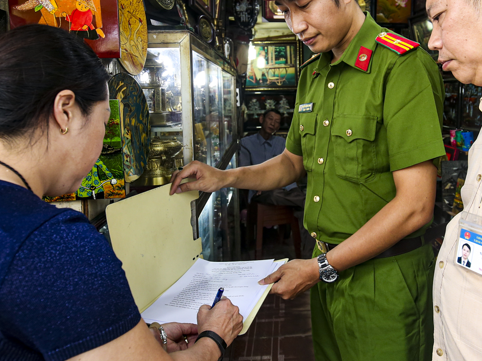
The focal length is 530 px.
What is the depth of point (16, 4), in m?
1.01
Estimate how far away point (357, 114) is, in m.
1.24
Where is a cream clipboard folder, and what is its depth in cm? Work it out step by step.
Position in the image: (159, 243)
Endpoints: (123, 201), (240, 333)
Size in the image = √((240 − 123)² + (333 − 201)²) = 176 px
Physical size ≈ 36.1 cm
Distance = focal length × physical size ÷ size in the image = 530 × 36.1 ÷ 176 = 108.7 cm
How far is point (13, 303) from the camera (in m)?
0.65
